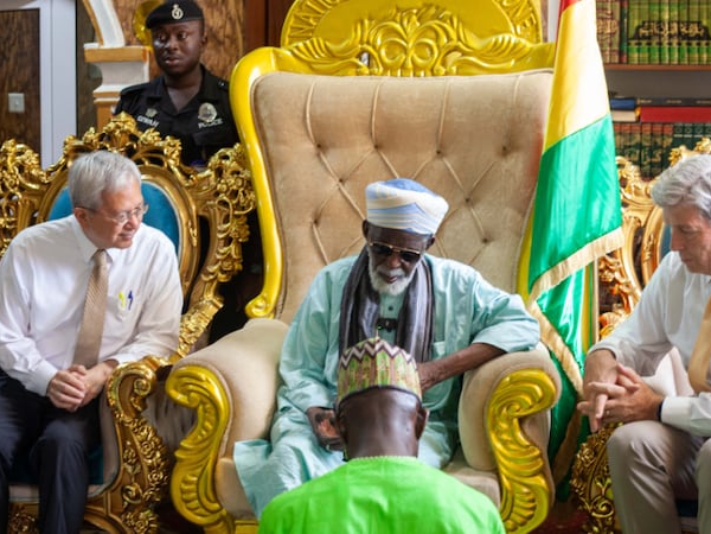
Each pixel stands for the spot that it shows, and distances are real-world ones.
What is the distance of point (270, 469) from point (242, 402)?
0.24 m

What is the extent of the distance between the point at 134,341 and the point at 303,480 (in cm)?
81

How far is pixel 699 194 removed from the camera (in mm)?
2775

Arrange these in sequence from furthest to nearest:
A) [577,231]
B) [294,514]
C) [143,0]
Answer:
1. [143,0]
2. [577,231]
3. [294,514]

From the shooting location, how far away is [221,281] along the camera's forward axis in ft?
12.6

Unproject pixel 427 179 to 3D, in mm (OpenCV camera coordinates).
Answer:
(217, -264, 3648)

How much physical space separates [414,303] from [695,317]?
2.31ft

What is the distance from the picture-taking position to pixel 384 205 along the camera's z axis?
2956 mm

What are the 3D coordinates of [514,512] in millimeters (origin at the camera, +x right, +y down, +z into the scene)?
(383, 589, 2891)

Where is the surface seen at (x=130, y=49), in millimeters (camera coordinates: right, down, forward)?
(-911, -883, 4920)

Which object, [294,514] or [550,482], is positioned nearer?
[294,514]

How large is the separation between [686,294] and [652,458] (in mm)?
461

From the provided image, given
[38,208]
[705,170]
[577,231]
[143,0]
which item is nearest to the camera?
[705,170]

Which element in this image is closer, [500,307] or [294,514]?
[294,514]

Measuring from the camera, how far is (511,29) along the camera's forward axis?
12.4 feet

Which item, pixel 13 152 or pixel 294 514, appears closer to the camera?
pixel 294 514

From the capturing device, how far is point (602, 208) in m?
3.42

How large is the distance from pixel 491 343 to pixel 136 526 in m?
1.04

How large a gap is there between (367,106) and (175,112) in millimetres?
862

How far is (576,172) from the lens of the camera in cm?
338

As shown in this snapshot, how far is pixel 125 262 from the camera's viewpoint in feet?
11.1

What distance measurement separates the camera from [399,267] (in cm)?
300

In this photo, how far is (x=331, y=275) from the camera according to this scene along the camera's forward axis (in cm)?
321
